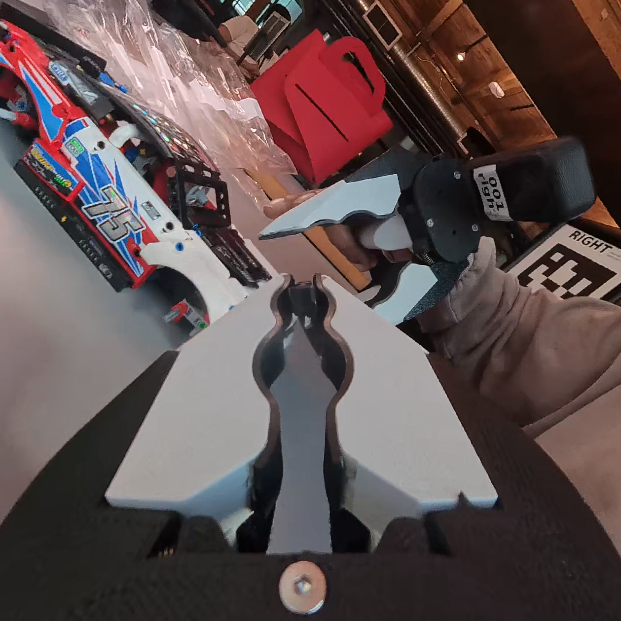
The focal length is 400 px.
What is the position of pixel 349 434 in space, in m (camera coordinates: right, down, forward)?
(0.007, 0.024, 0.075)

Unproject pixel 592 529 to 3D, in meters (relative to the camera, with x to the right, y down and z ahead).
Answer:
(0.043, 0.034, 0.061)

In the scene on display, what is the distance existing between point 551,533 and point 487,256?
0.379 metres

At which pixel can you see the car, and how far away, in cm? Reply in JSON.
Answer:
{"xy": [98, 181], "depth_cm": 23.5}

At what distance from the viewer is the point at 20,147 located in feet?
0.826

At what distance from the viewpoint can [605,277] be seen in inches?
30.42

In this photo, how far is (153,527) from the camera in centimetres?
6.0

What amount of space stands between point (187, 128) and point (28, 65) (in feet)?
0.918

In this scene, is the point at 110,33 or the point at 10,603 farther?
the point at 110,33

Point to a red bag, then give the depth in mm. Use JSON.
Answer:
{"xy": [323, 109], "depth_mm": 999}

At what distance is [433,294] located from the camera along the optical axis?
28.7cm

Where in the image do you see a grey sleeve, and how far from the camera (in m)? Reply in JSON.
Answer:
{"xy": [549, 355], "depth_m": 0.403}

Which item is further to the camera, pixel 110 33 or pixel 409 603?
pixel 110 33

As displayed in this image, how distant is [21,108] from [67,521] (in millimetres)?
293

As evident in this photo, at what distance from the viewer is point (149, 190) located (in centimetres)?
24.0

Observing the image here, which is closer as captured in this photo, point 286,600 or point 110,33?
point 286,600

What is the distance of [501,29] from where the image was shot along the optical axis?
12.551 feet

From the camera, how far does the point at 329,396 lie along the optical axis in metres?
0.363

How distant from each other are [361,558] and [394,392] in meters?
0.037

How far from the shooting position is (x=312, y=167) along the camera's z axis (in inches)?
41.08
